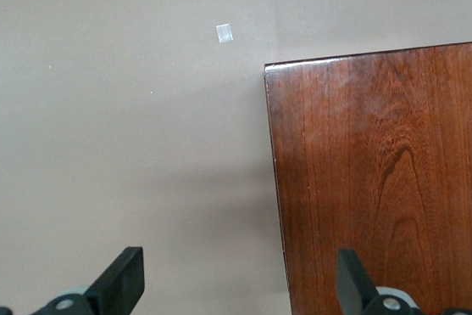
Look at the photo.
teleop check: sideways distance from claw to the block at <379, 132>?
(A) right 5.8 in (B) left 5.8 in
A
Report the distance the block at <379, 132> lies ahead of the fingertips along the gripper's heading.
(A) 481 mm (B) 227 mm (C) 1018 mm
B
